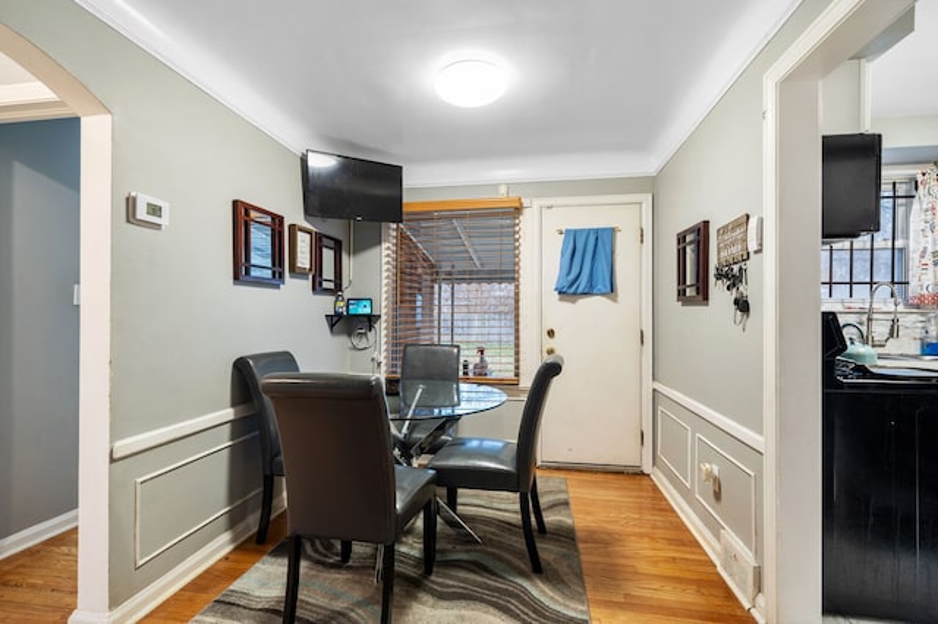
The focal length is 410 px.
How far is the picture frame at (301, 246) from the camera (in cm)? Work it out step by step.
Edges: (301, 225), (301, 275)
Physical span ≈ 33.9 cm
Span in pixels = 275 − 225 = 50 px
Depth = focal length × physical span / span in pixels = 410 × 33.9 / 50 = 278.0 cm
